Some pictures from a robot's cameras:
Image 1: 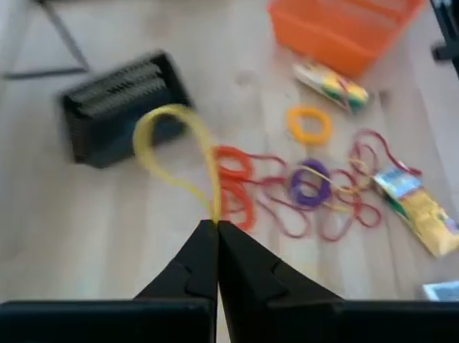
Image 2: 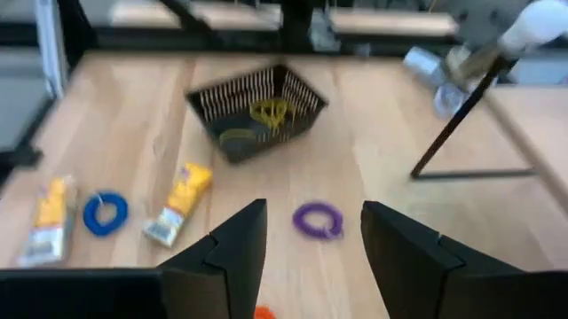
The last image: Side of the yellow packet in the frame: left.
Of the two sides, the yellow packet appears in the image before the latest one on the right.
